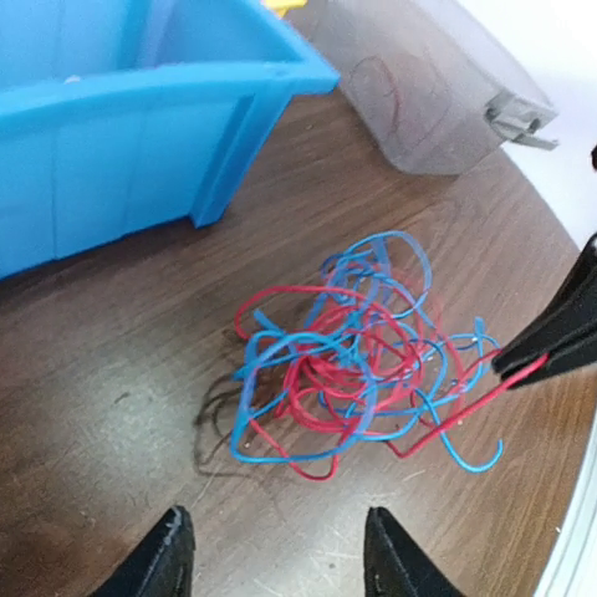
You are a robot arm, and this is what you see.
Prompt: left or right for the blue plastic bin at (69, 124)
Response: left

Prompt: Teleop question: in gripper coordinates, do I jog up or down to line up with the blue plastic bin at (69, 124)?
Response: up

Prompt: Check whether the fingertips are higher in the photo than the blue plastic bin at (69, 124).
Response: no

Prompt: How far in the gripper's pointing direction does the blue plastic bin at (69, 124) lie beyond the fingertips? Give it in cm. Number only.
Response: 7.4

